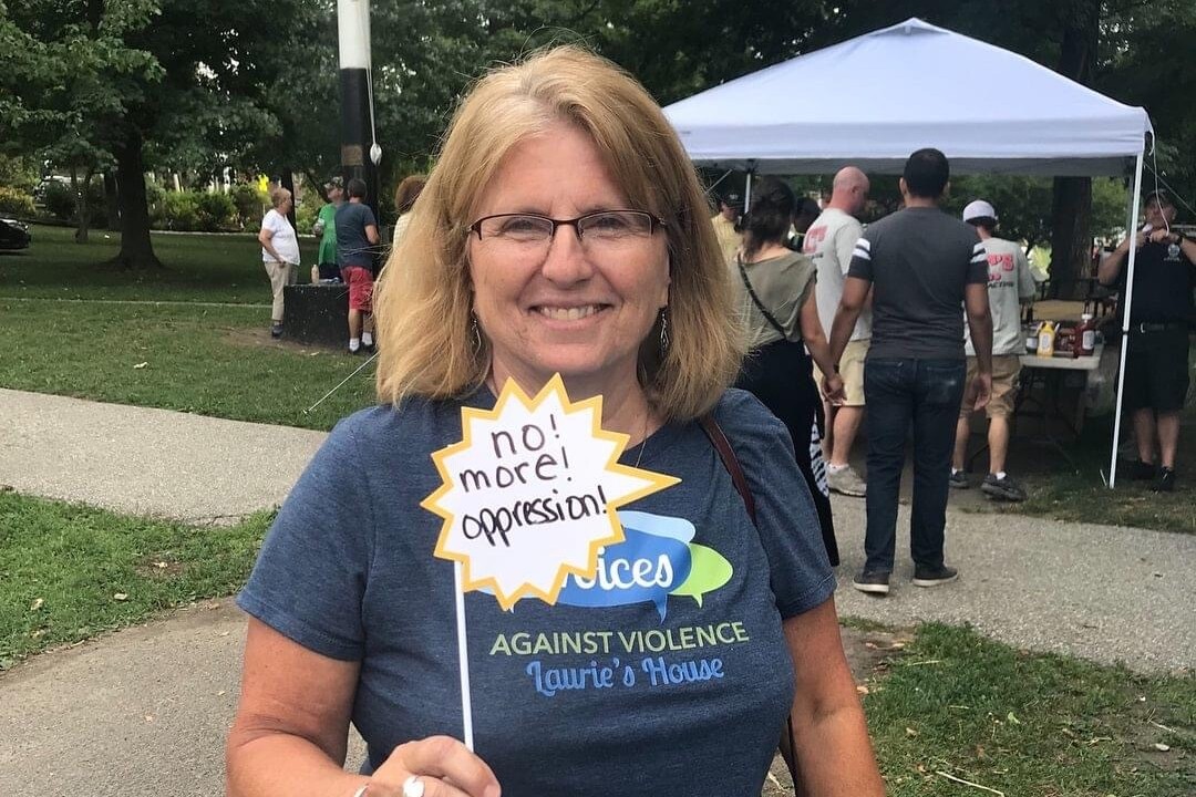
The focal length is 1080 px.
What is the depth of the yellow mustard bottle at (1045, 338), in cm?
760.9
